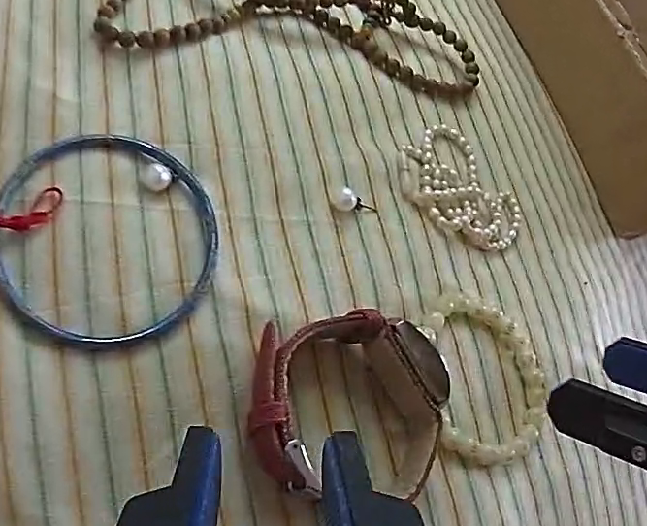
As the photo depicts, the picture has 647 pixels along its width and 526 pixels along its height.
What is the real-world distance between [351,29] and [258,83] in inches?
2.34

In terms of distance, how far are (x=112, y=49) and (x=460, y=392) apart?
0.17m

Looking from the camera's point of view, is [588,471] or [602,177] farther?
[602,177]

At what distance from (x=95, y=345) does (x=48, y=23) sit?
127mm

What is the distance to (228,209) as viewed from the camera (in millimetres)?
192

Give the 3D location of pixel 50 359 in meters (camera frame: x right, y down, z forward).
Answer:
(-0.074, 0.026, 0.149)

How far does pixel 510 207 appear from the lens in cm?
24.5

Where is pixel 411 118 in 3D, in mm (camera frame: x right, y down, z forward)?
(38, -60, 245)

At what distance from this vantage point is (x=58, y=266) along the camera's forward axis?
16.0 cm

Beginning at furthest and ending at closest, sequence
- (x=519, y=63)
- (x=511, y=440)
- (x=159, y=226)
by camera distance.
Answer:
(x=519, y=63), (x=511, y=440), (x=159, y=226)

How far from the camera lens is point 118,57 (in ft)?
0.66

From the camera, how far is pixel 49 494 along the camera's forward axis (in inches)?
5.29

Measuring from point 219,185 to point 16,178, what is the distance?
66 millimetres

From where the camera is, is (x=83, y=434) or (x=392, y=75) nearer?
(x=83, y=434)

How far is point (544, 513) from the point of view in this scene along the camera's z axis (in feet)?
0.63

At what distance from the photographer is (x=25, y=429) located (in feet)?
0.45

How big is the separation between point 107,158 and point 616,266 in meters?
0.23

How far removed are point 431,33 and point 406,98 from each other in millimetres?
54

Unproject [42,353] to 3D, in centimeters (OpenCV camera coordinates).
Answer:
(-7.6, 2.4, 14.9)

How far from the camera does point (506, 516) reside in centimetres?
18.5

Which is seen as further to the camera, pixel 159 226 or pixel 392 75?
pixel 392 75

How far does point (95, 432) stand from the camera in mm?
146

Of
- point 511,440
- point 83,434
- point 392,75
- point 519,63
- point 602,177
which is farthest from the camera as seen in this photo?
point 519,63
